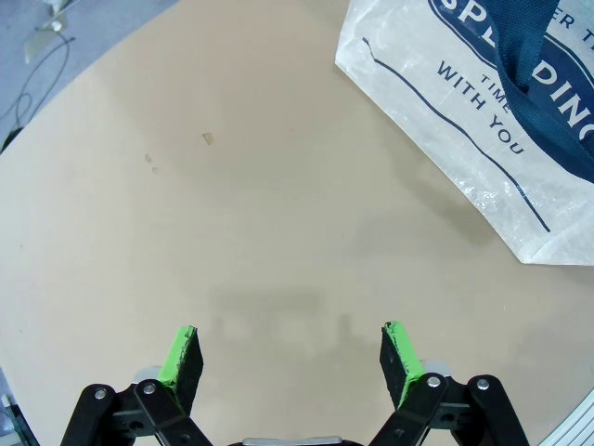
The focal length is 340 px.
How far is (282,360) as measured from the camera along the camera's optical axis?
0.776ft

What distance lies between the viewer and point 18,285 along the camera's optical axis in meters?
0.28

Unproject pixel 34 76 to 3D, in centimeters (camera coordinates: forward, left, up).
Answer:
(140.7, 155.6, 89.7)

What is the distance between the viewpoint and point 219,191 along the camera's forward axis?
0.27 meters

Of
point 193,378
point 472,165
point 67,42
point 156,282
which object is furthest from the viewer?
point 67,42

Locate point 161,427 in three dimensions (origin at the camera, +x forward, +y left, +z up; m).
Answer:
(0.072, 0.035, -0.052)

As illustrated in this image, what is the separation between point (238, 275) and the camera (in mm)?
251

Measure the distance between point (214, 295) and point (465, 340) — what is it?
0.20 metres

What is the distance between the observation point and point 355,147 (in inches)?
10.10

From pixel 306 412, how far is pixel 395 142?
21.9 centimetres

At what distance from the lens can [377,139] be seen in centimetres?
25.5

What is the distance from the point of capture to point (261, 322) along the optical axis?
0.24 m

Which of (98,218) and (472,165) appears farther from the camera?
(98,218)

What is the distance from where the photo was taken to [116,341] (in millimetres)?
254

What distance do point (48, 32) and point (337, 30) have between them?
229.0cm

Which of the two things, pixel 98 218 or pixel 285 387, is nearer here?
pixel 285 387

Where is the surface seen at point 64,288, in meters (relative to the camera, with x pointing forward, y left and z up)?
(0.268, 0.225, -0.059)

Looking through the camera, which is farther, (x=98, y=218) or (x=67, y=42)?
(x=67, y=42)

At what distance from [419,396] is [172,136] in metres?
0.28

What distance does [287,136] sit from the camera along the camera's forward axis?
266 mm

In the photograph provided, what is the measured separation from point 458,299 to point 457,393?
0.16m

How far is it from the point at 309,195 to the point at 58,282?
0.26 m

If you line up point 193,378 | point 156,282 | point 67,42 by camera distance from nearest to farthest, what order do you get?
point 193,378
point 156,282
point 67,42
